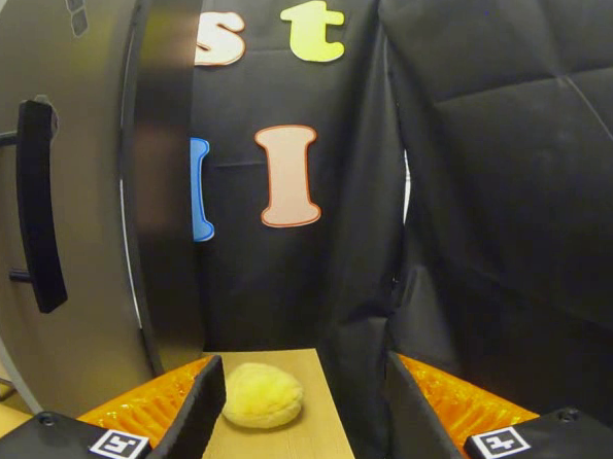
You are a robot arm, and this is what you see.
[request] Out of point (217, 292) and the yellow fuzzy ball near (263, 395), which one is the farther away?
(A) point (217, 292) (B) the yellow fuzzy ball near (263, 395)
[reply] (A) point (217, 292)
[request] Out of point (477, 228) and point (168, 167), which one is the farther away?
(A) point (168, 167) (B) point (477, 228)
[reply] (B) point (477, 228)
[request] Out of point (121, 345) and point (433, 28), which one is the farther away?
(A) point (433, 28) (B) point (121, 345)
[reply] (A) point (433, 28)
[request] Out of point (430, 89) and point (369, 249), which one is the farther away?
(A) point (369, 249) (B) point (430, 89)
[reply] (A) point (369, 249)
[request] Report the point-to-point distance between point (168, 167) and the yellow fuzzy ball near (263, 395).
(A) 91.4 centimetres (B) 48.0 centimetres (C) 173.9 centimetres
[reply] (B) 48.0 centimetres
